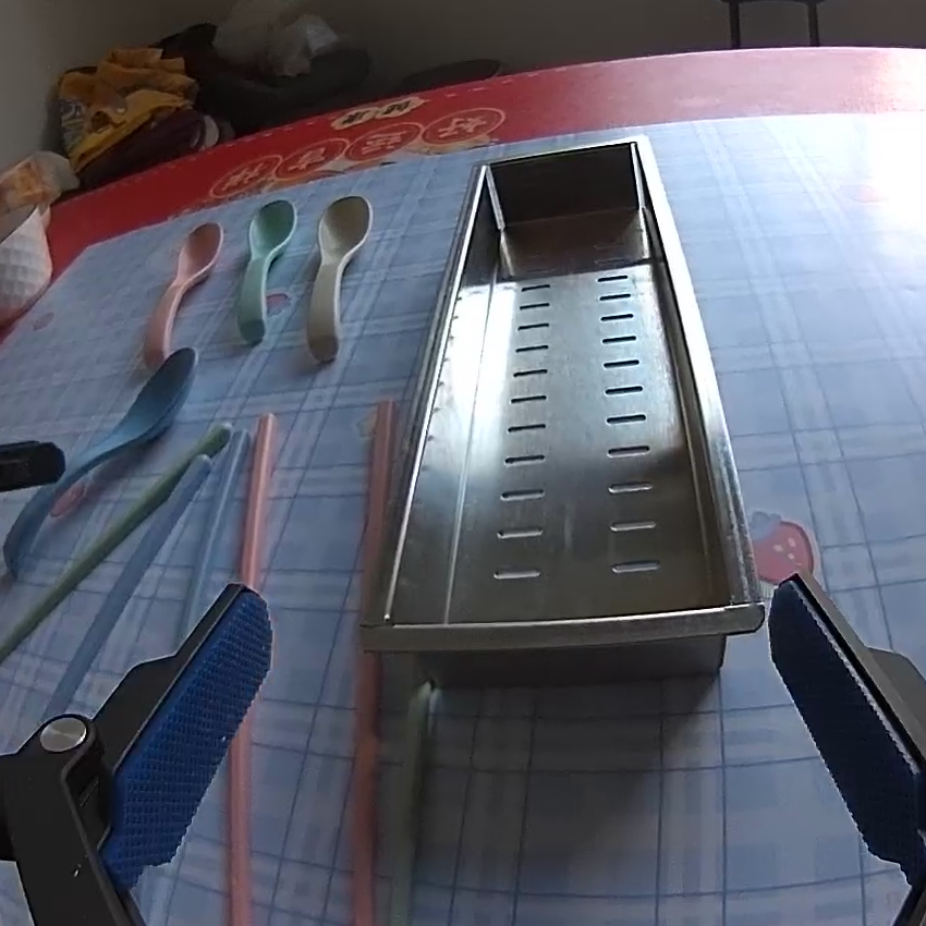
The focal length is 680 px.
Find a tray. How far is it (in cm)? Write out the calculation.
Pixel: (563, 520)
Endpoints: (403, 454), (718, 397)
Size in the image = √((718 - 403)² + (454 - 397)²) = 320 px
True size ≈ 9.5 cm
Distance = focal length × true size / size in the image = 680 × 9.5 / 320 = 20.2 cm
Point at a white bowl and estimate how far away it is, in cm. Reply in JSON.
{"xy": [0, 269], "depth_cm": 45.6}
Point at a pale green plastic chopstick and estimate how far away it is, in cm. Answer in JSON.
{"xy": [218, 436], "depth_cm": 28.6}
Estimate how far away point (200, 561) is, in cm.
23.3
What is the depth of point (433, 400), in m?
0.219
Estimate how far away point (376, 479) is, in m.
0.250
